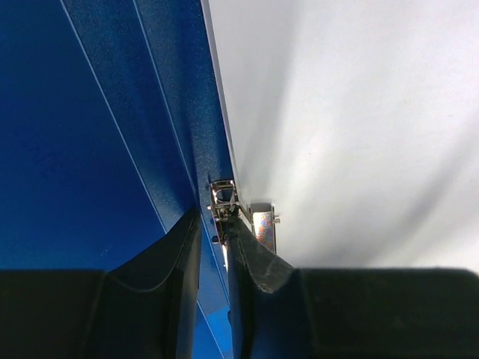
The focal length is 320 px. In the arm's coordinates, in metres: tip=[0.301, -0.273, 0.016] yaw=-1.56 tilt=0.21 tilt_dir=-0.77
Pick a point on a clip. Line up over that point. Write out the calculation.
Clip: at (224, 202)
Where the gripper would land: (215, 219)
Gap right in the image ≈ 0.003 m
Gap up in the image ≈ 0.015 m
Image right, in the arm's axes = (cos(yaw), sin(yaw)) = (cos(-1.56), sin(-1.56)) = (0.011, -1.000)
Image up, in the arm's axes = (-sin(yaw), cos(yaw)) = (1.000, 0.011)
Move = gap right × image right + gap up × image up = 0.003 × (0.011, -1.000) + 0.015 × (1.000, 0.011) = (0.015, -0.003) m
New position = tip + move = (0.301, -0.273) + (0.015, -0.003) = (0.316, -0.276) m
Length of the move = √(0.015² + (-0.003)²) = 0.015 m
Lined up to begin with (within 0.02 m)? 0.015 < 0.02, so yes
